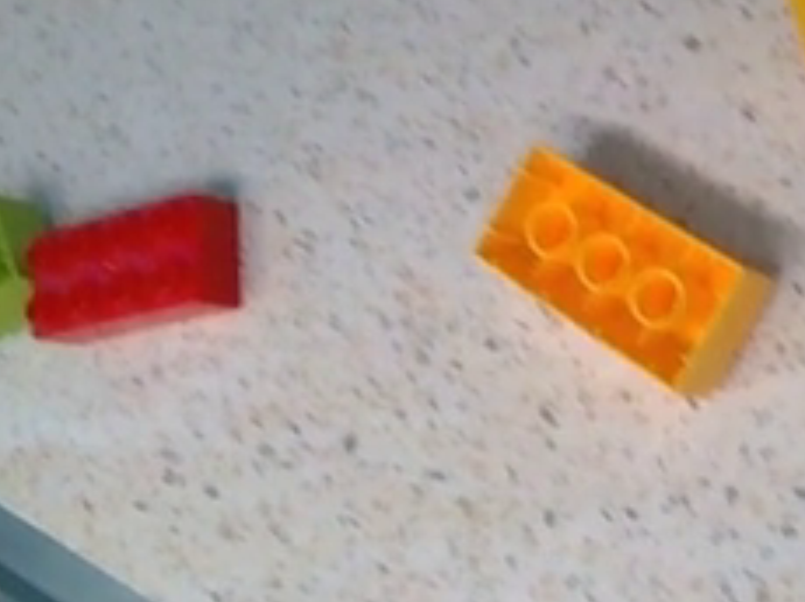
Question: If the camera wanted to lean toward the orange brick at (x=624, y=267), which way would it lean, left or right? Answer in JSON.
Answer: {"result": "right"}

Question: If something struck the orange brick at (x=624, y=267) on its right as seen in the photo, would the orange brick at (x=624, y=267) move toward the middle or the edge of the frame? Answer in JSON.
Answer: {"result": "the middle"}

